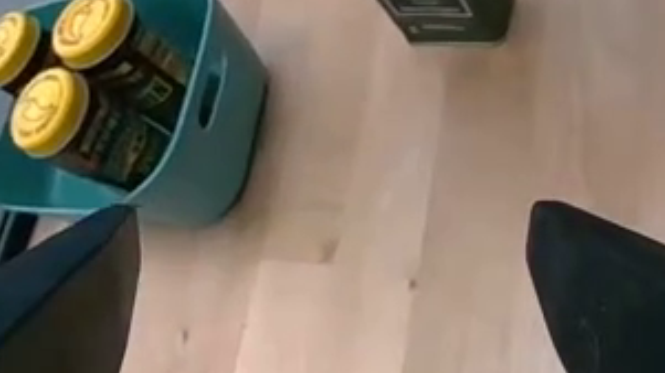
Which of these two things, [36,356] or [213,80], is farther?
[213,80]

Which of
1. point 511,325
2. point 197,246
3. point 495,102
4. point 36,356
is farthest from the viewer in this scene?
point 197,246

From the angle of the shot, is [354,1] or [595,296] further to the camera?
[354,1]

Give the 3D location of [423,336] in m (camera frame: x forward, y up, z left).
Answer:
(0.344, -0.069, -0.040)

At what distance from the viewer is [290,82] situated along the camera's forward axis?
1.451ft

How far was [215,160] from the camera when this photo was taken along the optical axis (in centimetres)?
39.3

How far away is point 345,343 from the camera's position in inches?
14.22

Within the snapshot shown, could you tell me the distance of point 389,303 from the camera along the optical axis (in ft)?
1.175

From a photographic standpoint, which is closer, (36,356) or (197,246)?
(36,356)

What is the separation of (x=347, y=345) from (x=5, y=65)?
0.258 metres

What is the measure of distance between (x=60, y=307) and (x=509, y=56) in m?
0.332

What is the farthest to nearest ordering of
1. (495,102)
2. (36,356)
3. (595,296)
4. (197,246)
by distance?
(197,246) → (495,102) → (595,296) → (36,356)

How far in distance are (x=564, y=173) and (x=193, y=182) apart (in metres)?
0.186

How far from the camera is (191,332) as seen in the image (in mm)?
407

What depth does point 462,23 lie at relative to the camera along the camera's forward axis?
1.219 feet

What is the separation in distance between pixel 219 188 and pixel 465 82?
14.7cm

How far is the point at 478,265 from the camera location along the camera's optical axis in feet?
1.127

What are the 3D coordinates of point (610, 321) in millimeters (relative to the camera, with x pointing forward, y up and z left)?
(90, -16, -32)

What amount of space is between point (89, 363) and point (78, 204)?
0.428 meters

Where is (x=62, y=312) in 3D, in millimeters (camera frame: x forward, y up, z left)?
(77, -14, 29)

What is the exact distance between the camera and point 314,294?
379mm

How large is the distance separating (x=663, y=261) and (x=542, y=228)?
0.069ft

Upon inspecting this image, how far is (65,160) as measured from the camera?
0.377 metres
